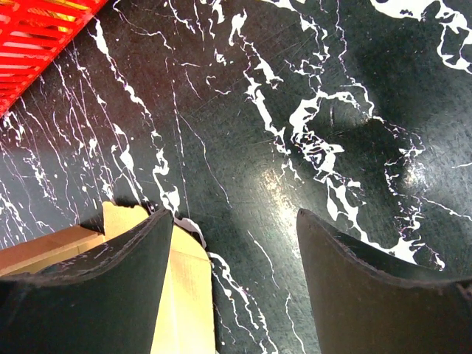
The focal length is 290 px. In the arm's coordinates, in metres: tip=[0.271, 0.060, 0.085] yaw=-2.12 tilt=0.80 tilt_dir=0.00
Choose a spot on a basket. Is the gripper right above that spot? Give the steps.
Basket: at (37, 27)
Going straight down, the gripper lands at: (284, 187)
Gap right in the image ≈ -0.185 m
Gap up in the image ≈ 0.121 m
Image right, in the arm's axes = (cos(yaw), sin(yaw)) = (cos(-2.12), sin(-2.12)) = (-0.522, -0.853)
Image up, in the arm's axes = (-sin(yaw), cos(yaw)) = (0.853, -0.522)
Move = gap right × image right + gap up × image up = -0.185 × (-0.522, -0.853) + 0.121 × (0.853, -0.522) = (0.200, 0.095) m
Goal = tip + move = (0.271, 0.060) + (0.200, 0.095) = (0.471, 0.155) m
Distance to move = √(0.200² + 0.095²) = 0.221 m
Lined up (within 0.02 m)? 0.221 ≥ 0.02, so no
